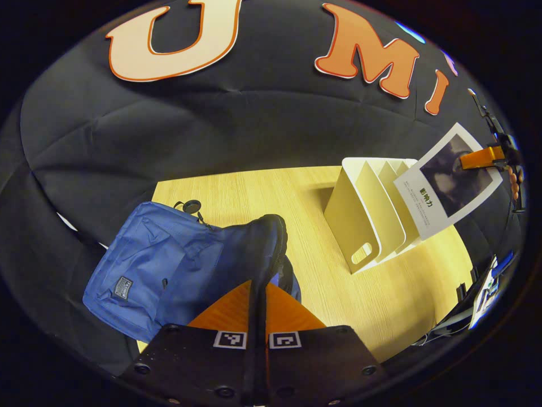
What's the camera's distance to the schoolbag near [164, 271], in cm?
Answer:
Around 26.1 centimetres.
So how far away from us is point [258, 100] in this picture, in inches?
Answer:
Its depth is about 14.0 inches.
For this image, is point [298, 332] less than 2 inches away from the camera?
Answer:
no
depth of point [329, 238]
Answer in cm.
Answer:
Roughly 45.6 centimetres.
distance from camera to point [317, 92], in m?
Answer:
Point [317, 92] sits about 0.355 metres away.
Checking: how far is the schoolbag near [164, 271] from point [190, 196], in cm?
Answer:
31.8 centimetres or so.
